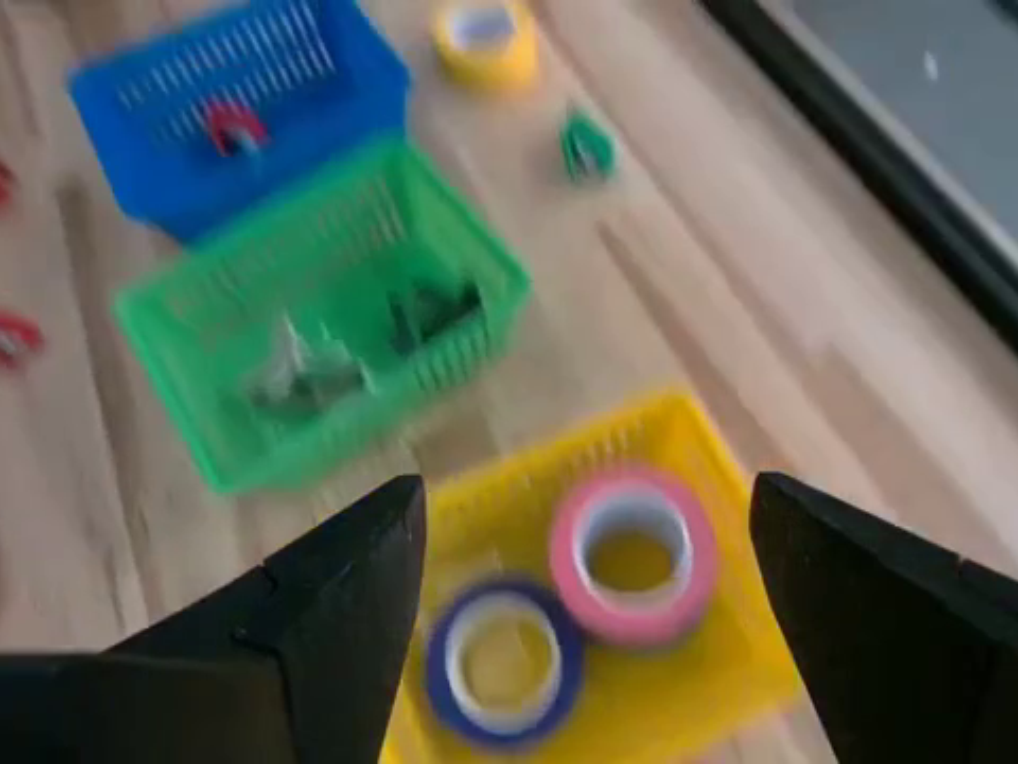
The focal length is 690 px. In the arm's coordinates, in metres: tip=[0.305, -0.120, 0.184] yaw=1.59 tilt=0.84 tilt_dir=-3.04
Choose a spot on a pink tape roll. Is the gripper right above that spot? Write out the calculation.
Pink tape roll: at (633, 499)
Where the gripper would land: (600, 630)
Gap right in the picture ≈ 0.015 m
Gap up in the picture ≈ 0.047 m
Picture right, in the arm's axes = (cos(yaw), sin(yaw)) = (cos(1.59), sin(1.59)) = (-0.019, 1.000)
Picture up, in the arm's axes = (-sin(yaw), cos(yaw)) = (-1.000, -0.019)
Move = gap right × picture right + gap up × picture up = 0.015 × (-0.019, 1.000) + 0.047 × (-1.000, -0.019) = (-0.047, 0.014) m
Target = tip + move = (0.305, -0.120) + (-0.047, 0.014) = (0.258, -0.106) m
Length of the move = √((-0.047)² + 0.014²) = 0.049 m
Lined up (within 0.02 m)? 0.049 ≥ 0.02, so no
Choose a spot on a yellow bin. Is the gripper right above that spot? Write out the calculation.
Yellow bin: at (664, 701)
Where the gripper would land: (600, 630)
Gap right in the picture ≈ 0.025 m
Gap up in the picture ≈ -0.020 m
Picture right, in the arm's axes = (cos(yaw), sin(yaw)) = (cos(1.59), sin(1.59)) = (-0.019, 1.000)
Picture up, in the arm's axes = (-sin(yaw), cos(yaw)) = (-1.000, -0.019)
Move = gap right × picture right + gap up × picture up = 0.025 × (-0.019, 1.000) + (-0.020) × (-1.000, -0.019) = (0.020, 0.025) m
Target = tip + move = (0.305, -0.120) + (0.020, 0.025) = (0.325, -0.095) m
Length of the move = √(0.020² + 0.025²) = 0.032 m
Lined up (within 0.02 m)? 0.032 ≥ 0.02, so no
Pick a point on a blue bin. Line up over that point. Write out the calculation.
Blue bin: at (289, 60)
Where the gripper would land: (600, 630)
Gap right in the picture ≈ -0.171 m
Gap up in the picture ≈ 0.328 m
Picture right, in the arm's axes = (cos(yaw), sin(yaw)) = (cos(1.59), sin(1.59)) = (-0.019, 1.000)
Picture up, in the arm's axes = (-sin(yaw), cos(yaw)) = (-1.000, -0.019)
Move = gap right × picture right + gap up × picture up = -0.171 × (-0.019, 1.000) + 0.328 × (-1.000, -0.019) = (-0.325, -0.177) m
Target = tip + move = (0.305, -0.120) + (-0.325, -0.177) = (-0.020, -0.297) m
Length of the move = √((-0.325)² + (-0.177)²) = 0.370 m
Lined up before the move (within 0.02 m)? 0.370 ≥ 0.02, so no
